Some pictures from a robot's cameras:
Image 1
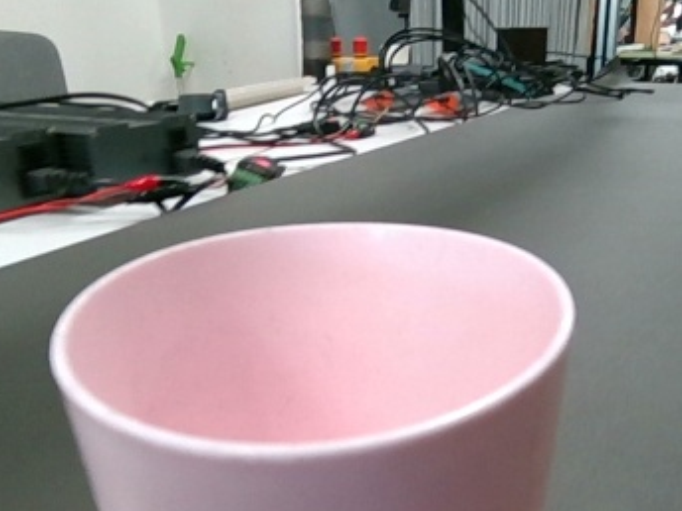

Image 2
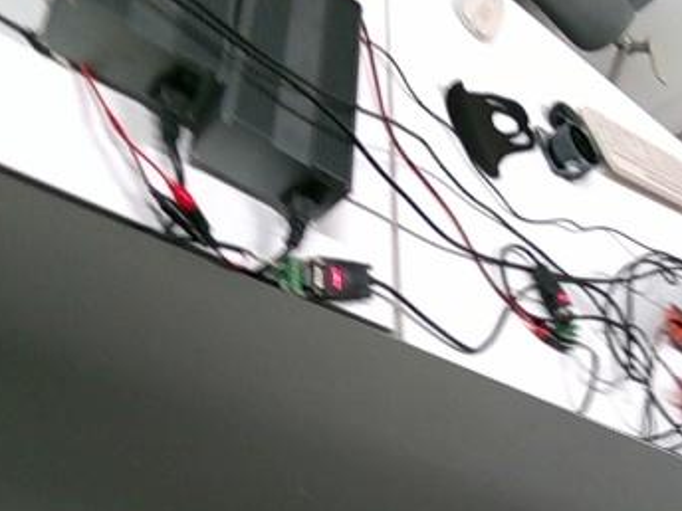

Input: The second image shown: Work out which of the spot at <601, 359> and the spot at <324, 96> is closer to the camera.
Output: The closer one is the spot at <324, 96>.
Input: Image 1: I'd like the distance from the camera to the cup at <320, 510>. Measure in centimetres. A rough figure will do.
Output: Roughly 8 centimeters from the viewpoint.
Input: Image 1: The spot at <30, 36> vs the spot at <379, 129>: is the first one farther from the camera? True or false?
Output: true
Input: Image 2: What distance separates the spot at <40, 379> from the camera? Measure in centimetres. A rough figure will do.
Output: It's 44 centimeters away.
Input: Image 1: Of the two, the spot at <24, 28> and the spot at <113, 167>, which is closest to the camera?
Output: It looks like the spot at <113, 167> is nearer.
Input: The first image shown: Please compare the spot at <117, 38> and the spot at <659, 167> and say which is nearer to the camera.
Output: The spot at <659, 167>.
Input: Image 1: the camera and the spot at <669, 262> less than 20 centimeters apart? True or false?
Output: false
